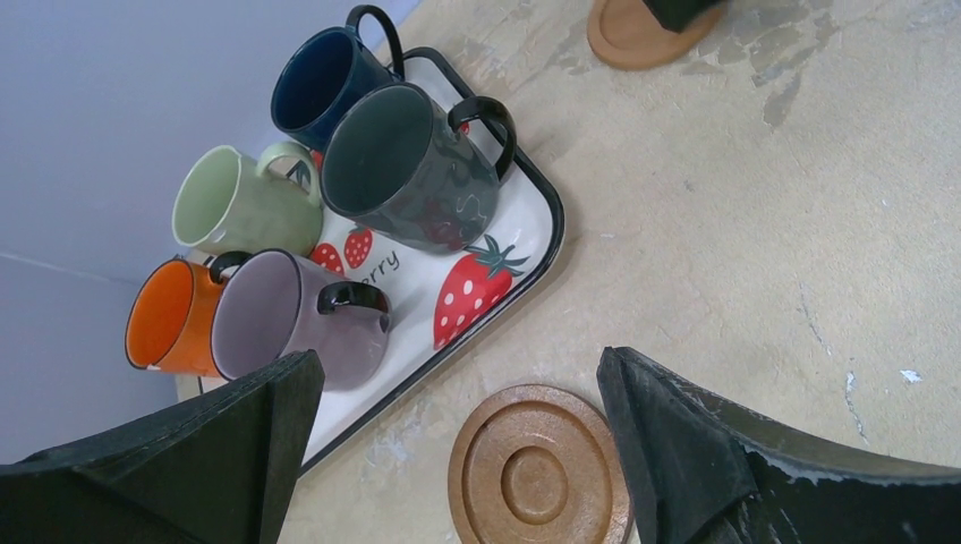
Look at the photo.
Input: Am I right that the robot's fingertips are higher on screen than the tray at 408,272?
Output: No.
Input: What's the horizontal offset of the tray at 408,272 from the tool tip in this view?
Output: 5.2 cm left, approximately.
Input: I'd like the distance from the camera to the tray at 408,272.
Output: 36.8 cm.
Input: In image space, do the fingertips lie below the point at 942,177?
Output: Yes.
